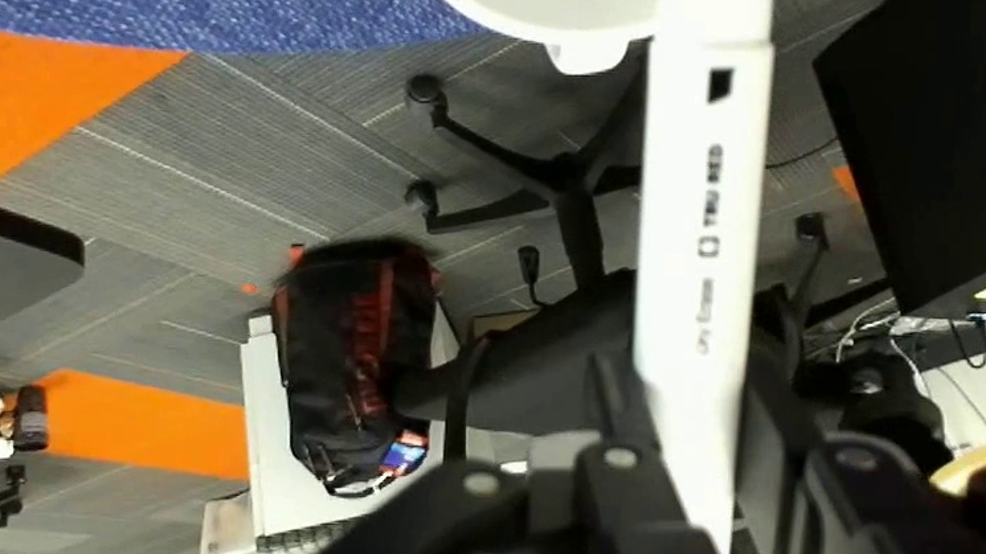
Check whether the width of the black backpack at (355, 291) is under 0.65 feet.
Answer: No.
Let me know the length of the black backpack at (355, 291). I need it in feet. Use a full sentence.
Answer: The longest visible dimension of the black backpack at (355, 291) is 1.9 feet.
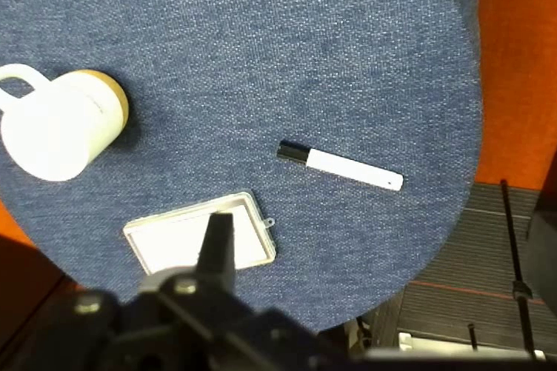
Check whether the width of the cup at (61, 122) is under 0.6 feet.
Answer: Yes.
